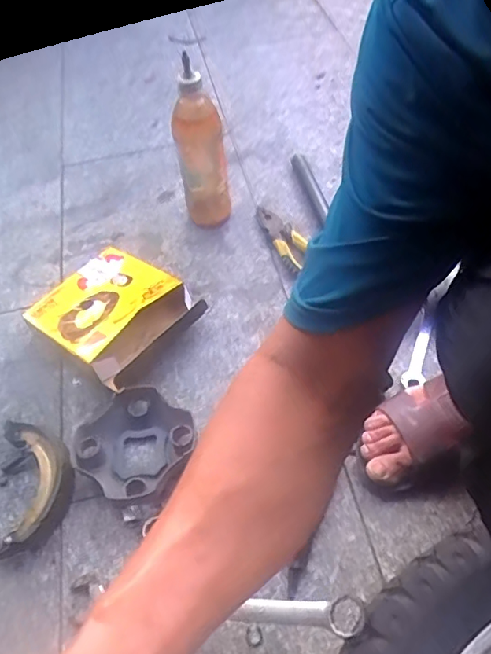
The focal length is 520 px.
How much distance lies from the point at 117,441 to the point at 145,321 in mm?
139

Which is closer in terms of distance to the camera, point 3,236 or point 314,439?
point 314,439

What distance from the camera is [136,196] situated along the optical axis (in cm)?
79.0

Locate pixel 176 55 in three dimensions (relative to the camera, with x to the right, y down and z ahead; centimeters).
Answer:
(-14.7, -58.0, 110.0)

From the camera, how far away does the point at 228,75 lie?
3.034 ft

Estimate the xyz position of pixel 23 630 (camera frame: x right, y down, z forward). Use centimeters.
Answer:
(-20.6, 28.2, 47.8)

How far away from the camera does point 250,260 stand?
0.716 meters

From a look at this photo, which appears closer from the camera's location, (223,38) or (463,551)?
(463,551)

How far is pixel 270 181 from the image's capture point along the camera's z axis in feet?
2.625

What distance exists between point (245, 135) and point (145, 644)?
0.767m

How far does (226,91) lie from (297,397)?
748 mm

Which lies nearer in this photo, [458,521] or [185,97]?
[458,521]

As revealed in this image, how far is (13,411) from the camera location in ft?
2.013

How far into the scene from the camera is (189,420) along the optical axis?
1.823 feet

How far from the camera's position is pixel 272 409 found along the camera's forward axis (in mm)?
297

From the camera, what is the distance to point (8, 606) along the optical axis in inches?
19.21

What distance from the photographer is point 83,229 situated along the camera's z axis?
75.3 cm

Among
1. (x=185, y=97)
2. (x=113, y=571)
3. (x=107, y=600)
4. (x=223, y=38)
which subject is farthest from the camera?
(x=223, y=38)

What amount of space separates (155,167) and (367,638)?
27.45 inches

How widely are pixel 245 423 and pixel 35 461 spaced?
1.209 ft

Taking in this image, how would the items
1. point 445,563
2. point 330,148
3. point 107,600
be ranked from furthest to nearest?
point 330,148 > point 445,563 > point 107,600

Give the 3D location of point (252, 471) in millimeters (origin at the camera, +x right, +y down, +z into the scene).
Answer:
(4, 78, 279)

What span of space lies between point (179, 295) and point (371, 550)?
0.349 metres
